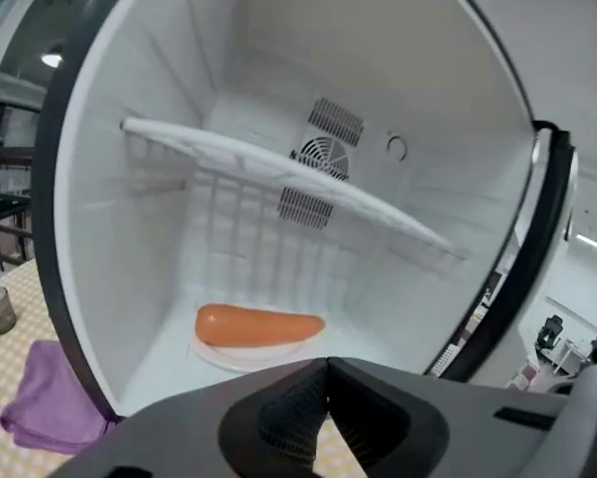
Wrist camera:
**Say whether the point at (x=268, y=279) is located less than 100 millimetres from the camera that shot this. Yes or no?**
no

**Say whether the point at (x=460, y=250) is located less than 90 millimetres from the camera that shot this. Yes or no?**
no

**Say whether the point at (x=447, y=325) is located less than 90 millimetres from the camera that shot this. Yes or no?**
no

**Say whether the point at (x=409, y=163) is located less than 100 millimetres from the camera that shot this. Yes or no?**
no

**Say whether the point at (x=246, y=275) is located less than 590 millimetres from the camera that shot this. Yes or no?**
yes

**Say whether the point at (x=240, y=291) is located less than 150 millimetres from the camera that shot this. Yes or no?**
no

